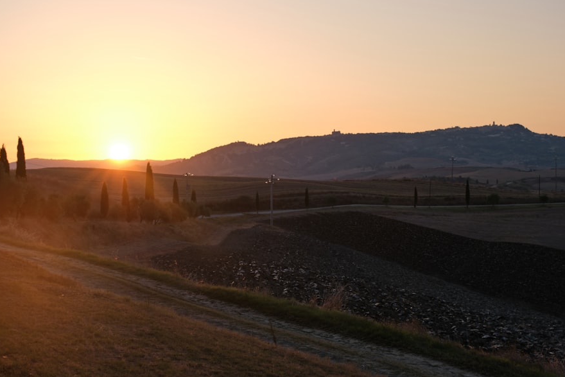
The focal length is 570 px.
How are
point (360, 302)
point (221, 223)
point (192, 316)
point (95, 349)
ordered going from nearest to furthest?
point (95, 349) → point (192, 316) → point (360, 302) → point (221, 223)

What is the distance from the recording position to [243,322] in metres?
17.7

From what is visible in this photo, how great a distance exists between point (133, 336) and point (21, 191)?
3251cm

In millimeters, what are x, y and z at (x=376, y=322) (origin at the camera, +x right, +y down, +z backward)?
(3176, 4529, -19098)

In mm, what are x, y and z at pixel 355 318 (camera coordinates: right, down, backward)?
(2481, 4435, -19264)

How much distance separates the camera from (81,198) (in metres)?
54.2

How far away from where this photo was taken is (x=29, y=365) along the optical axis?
33.9 feet

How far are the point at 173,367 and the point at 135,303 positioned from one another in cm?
632

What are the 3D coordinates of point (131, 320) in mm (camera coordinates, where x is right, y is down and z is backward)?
(-3943, 3435, -14870)

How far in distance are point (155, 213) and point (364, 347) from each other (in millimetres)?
41679

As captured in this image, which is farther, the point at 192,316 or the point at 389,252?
the point at 389,252

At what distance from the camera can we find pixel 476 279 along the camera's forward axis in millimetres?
48176

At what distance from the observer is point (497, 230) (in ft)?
236

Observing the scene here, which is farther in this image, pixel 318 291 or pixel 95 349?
pixel 318 291

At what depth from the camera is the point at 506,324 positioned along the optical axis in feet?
94.6

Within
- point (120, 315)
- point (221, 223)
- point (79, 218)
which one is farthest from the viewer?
point (221, 223)

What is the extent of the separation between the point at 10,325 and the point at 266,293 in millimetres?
12728

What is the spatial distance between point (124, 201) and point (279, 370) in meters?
49.5

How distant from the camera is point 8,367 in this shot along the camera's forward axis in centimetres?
1007

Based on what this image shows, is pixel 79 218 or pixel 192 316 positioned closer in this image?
pixel 192 316

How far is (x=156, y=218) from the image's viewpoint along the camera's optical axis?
55552 mm

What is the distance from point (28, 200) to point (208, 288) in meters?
26.7

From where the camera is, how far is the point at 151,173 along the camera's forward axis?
6730 centimetres
